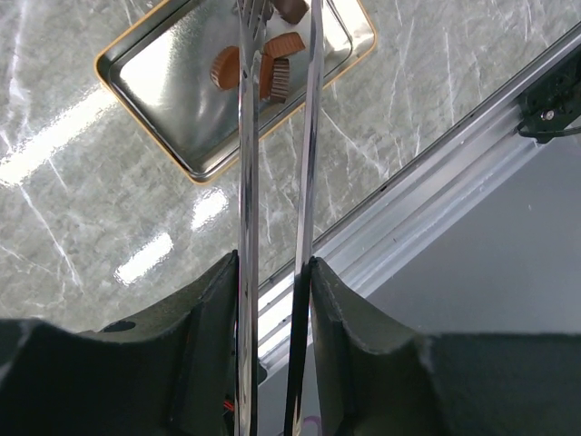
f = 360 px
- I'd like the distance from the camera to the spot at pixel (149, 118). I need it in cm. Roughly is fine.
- 30 cm.
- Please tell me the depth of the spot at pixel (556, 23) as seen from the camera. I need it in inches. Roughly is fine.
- 15 in.
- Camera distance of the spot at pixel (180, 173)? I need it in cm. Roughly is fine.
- 32 cm.
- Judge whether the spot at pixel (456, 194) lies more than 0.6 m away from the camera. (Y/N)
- N.
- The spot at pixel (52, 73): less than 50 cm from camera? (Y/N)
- Y.
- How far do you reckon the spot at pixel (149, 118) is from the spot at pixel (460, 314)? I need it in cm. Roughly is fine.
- 43 cm.
